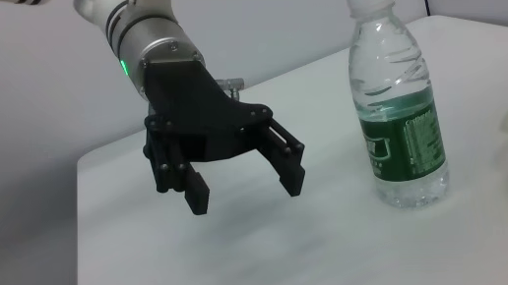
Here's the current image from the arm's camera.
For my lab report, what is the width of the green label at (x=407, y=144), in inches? 2.2 inches.
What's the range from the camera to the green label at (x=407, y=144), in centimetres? 45.3 centimetres.
